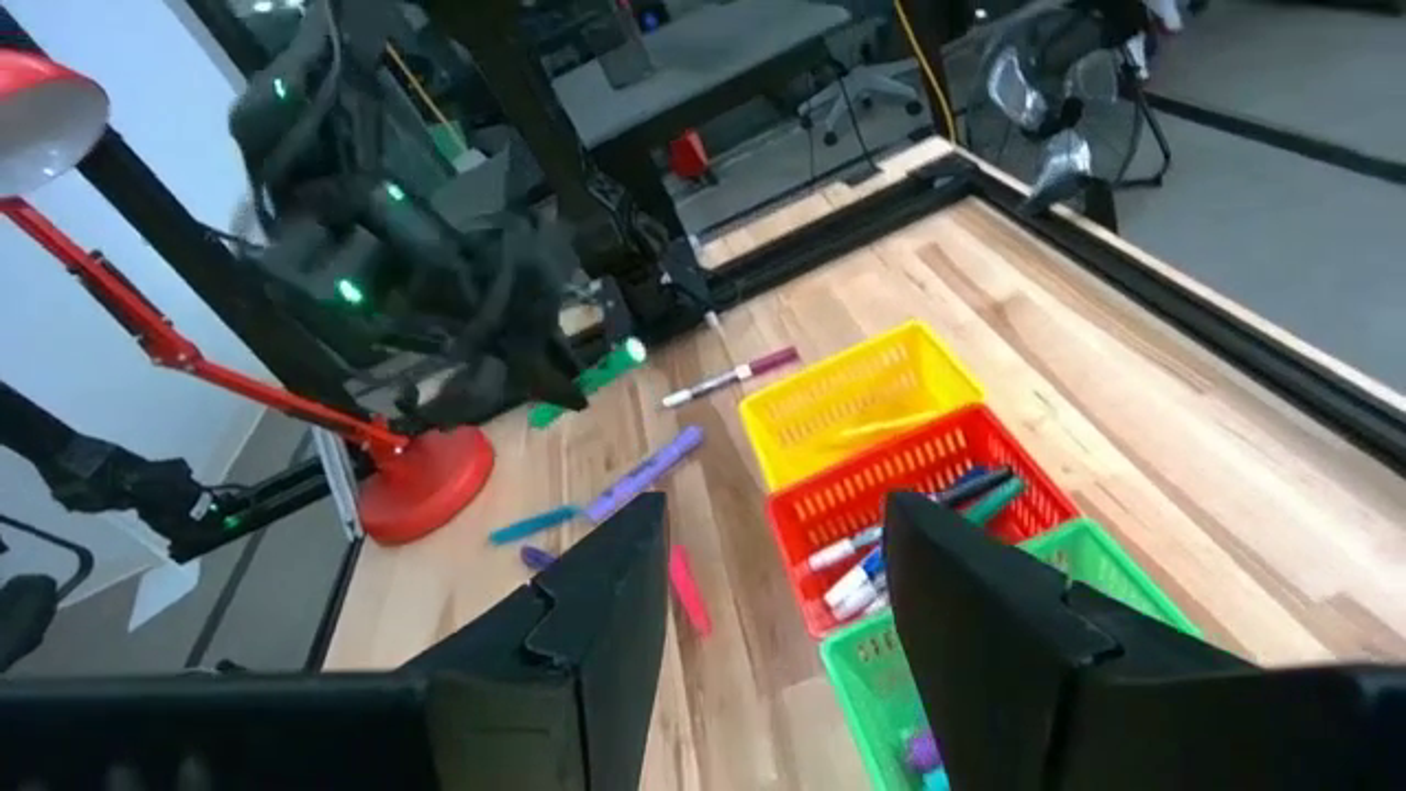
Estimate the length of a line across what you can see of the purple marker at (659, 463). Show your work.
True size ≈ 11.9 cm
Edges: (589, 518), (700, 431)
Size in pixels = √((700 - 589)² + (518 - 431)²) = 141 px
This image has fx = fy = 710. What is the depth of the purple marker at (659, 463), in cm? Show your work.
Distance = focal length × true size / size in pixels = 710 × 11.9 / 141 = 59.9 cm
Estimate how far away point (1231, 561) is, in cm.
36.9
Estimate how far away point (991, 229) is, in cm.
69.9
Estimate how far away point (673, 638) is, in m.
0.48
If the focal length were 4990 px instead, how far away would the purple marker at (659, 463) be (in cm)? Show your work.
Distance = focal length × true size / size in pixels = 4990 × 11.9 / 141 = 421.1 cm
